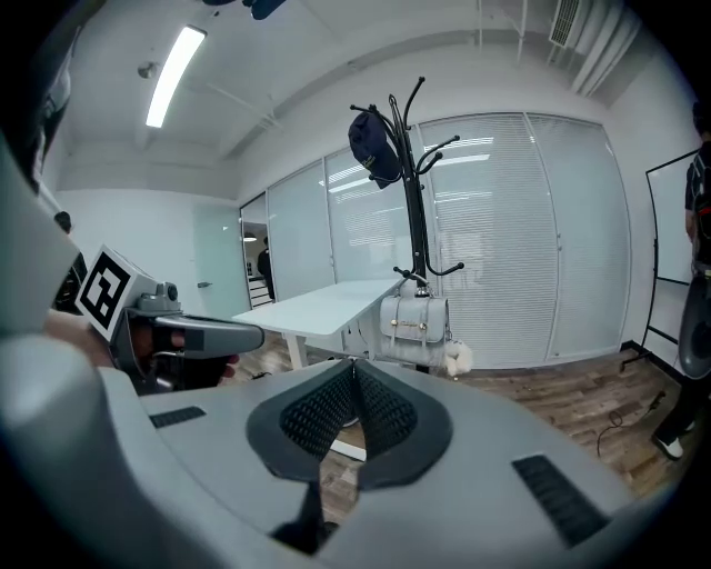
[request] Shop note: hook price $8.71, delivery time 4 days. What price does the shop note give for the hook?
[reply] $8.71
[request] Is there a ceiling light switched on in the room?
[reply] Yes, it's on.
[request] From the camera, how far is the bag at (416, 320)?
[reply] Around 441mm
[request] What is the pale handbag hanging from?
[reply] The black coat rack
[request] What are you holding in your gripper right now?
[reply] The gripper isn't holding anything.
